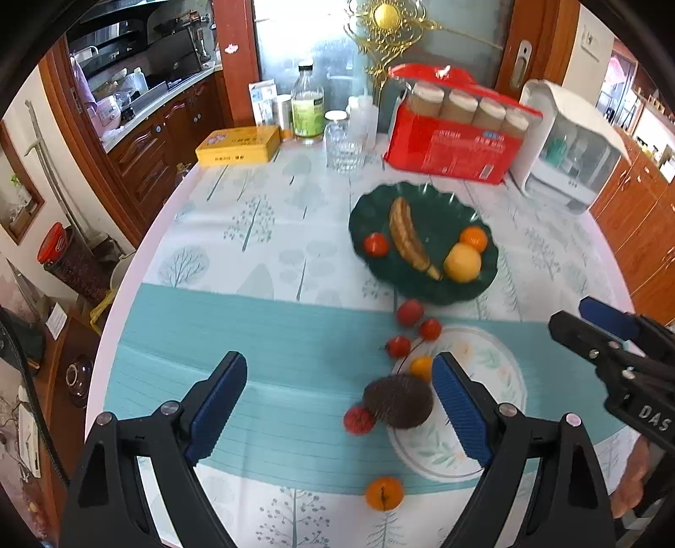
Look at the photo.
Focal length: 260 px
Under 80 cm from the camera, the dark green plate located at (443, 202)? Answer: yes
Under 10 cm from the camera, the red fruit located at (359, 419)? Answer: no
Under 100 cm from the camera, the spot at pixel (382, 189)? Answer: yes
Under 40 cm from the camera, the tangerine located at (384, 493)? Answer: yes
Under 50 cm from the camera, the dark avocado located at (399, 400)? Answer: yes
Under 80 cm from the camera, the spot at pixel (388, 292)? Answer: yes
